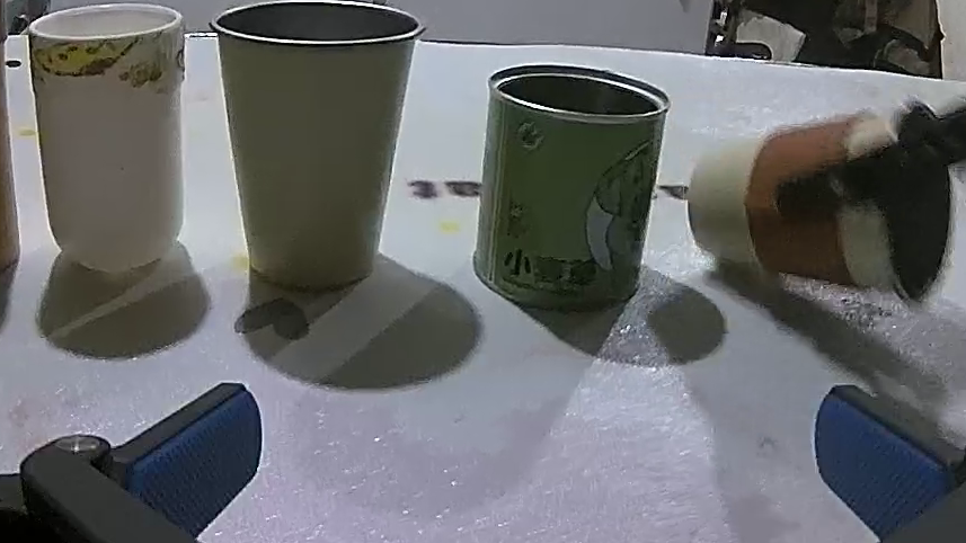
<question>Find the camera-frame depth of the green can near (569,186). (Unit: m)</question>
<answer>I'd say 0.317 m.</answer>
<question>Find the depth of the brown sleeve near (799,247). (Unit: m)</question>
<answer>I'd say 0.324 m.</answer>
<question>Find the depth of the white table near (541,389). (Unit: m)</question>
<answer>I'd say 0.283 m.</answer>
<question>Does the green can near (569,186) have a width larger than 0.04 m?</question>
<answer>Yep</answer>
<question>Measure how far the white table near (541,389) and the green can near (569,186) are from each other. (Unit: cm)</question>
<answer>Just about 7.8 cm.</answer>
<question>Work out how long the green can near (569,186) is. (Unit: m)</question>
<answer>My estimate is 0.107 m.</answer>
